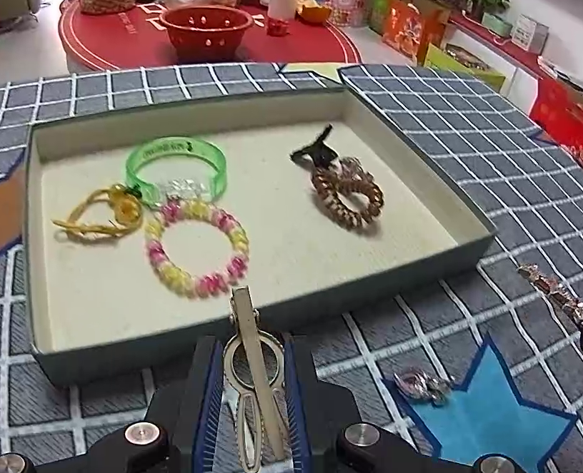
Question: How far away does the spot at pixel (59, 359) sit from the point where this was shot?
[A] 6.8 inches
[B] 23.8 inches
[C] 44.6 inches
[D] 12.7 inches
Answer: A

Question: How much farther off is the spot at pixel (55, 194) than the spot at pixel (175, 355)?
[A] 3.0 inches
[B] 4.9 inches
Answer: A

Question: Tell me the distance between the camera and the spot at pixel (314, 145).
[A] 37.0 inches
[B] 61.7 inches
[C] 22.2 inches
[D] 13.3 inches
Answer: D

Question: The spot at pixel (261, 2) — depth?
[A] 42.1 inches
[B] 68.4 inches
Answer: A

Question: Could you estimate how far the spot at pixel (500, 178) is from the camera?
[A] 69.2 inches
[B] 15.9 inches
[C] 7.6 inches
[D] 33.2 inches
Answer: B

